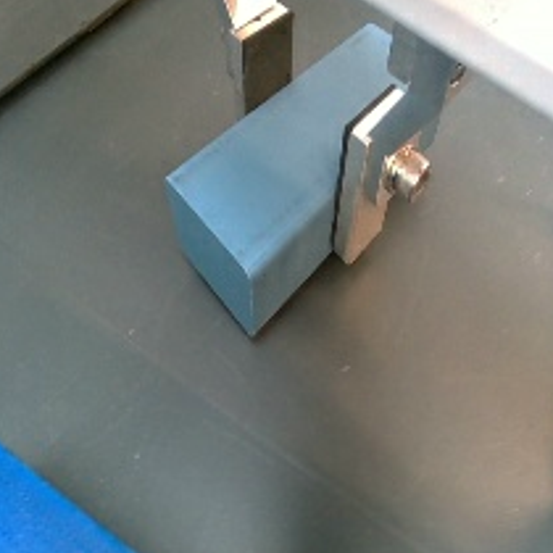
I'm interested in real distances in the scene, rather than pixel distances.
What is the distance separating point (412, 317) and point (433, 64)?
0.059m

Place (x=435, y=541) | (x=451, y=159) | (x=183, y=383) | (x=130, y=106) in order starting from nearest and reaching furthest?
(x=435, y=541) < (x=183, y=383) < (x=451, y=159) < (x=130, y=106)

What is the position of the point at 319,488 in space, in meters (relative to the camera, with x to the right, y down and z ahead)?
(0.012, 0.043, 0.111)

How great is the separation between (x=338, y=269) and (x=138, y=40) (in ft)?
0.521

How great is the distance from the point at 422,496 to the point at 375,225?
0.072m

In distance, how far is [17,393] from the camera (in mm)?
127

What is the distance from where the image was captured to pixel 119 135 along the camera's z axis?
0.610 feet

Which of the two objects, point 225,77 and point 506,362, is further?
point 225,77

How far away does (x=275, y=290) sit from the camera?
0.138m

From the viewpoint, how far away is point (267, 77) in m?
0.160

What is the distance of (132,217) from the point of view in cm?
16.1

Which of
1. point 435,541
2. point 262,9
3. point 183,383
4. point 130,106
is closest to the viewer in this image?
point 435,541

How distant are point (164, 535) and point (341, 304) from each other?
0.243 feet

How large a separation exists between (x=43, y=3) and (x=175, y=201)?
0.133 metres

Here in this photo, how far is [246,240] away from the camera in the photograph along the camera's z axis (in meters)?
0.128

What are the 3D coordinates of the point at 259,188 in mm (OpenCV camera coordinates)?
(-6, -22, 137)

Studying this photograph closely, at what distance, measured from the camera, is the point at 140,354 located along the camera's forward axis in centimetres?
13.2

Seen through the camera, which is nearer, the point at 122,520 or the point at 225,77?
the point at 122,520

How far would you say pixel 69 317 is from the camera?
5.50 inches

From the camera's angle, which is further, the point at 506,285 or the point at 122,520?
the point at 506,285

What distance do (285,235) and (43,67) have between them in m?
0.168

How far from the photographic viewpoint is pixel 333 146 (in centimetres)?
14.7

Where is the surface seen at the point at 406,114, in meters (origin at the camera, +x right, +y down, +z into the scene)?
(0.040, -0.037, 0.125)
